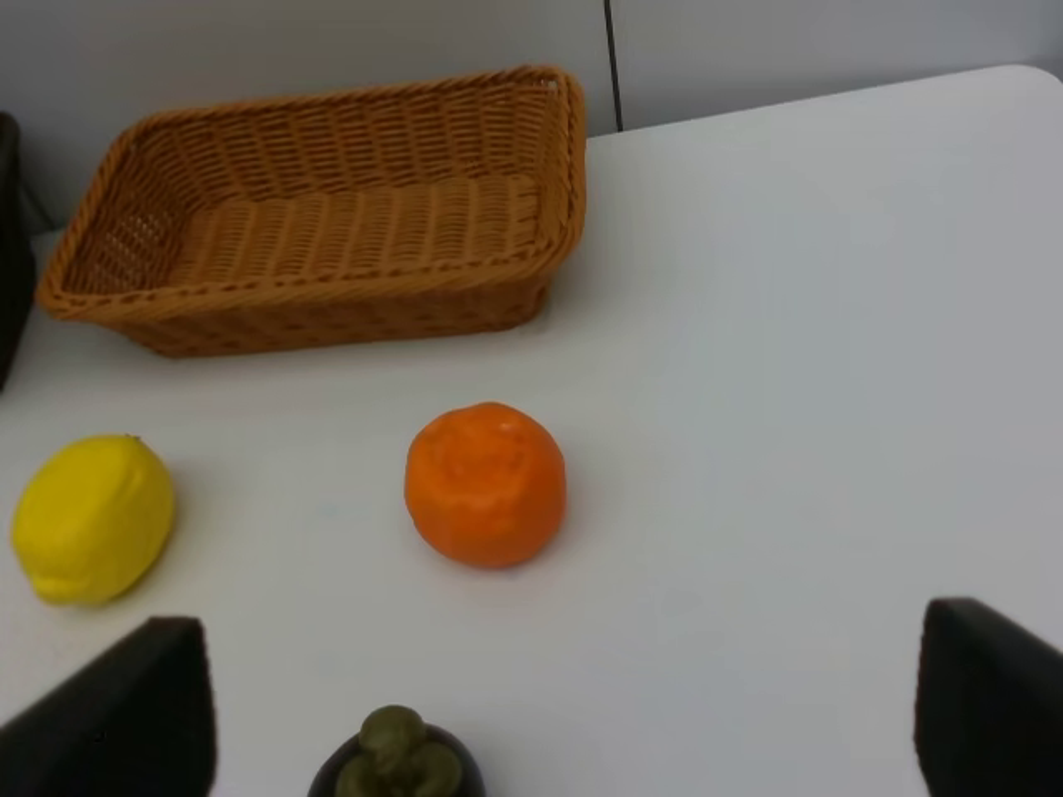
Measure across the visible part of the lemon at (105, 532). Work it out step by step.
Real size ≈ 6.4 cm
Opposite edges: (42, 469), (144, 571)
Size in the image = sqrt((144 - 42)^2 + (571 - 469)^2) = 144 px
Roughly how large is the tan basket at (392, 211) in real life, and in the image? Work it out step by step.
Real size ≈ 28.9 cm
Opposite edges: (61, 243), (585, 191)
Size in the image = sqrt((585 - 61)^2 + (243 - 191)^2) = 527 px
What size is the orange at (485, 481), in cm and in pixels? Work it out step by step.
Real size ≈ 7.1 cm
Opposite edges: (485, 404), (485, 567)
Size in the image = 567 - 404 = 163 px
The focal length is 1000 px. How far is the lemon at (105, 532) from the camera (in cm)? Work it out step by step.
Distance = focal length * real size / size in the image = 1000 * 6.4 / 144 = 44.4 cm
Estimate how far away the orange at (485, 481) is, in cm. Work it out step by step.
Distance = focal length * real size / size in the image = 1000 * 7.1 / 163 = 43.6 cm
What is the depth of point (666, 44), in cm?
65.2
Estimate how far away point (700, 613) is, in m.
0.416
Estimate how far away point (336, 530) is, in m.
0.474
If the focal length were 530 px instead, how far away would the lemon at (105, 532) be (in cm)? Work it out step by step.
Distance = focal length * real size / size in the image = 530 * 6.4 / 144 = 23.6 cm
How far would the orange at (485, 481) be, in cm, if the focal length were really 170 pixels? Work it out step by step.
Distance = focal length * real size / size in the image = 170 * 7.1 / 163 = 7.4 cm
